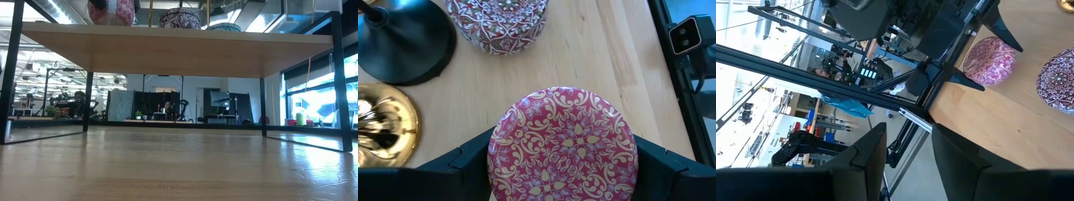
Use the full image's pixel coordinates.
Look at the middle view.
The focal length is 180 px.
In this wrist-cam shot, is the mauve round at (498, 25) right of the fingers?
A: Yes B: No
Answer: B
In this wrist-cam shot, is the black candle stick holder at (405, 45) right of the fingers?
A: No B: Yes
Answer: A
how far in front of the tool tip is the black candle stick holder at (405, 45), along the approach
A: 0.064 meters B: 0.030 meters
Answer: B
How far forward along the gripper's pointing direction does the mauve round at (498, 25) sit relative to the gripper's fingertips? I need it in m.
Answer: 0.014 meters.
